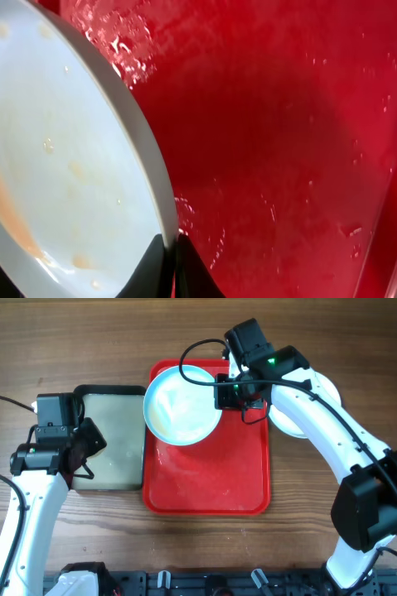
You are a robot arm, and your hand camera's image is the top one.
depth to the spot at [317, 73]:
19 cm
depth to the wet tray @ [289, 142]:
20 cm
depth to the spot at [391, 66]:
18 cm
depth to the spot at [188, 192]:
23 cm
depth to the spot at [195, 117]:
21 cm
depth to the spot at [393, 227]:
19 cm
